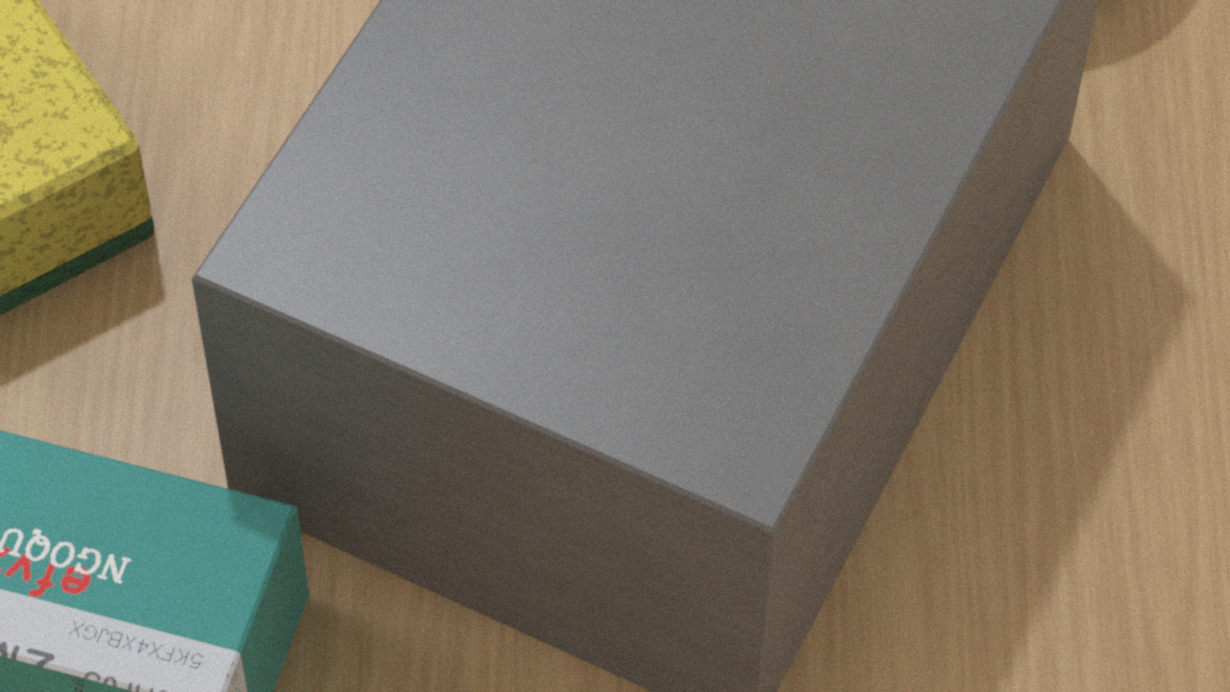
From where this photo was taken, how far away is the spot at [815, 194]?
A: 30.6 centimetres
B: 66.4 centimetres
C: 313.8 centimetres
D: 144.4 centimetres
B: 66.4 centimetres

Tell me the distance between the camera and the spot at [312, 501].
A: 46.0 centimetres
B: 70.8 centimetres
B: 70.8 centimetres

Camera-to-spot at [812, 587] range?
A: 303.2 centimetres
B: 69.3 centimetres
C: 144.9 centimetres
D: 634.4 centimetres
B: 69.3 centimetres

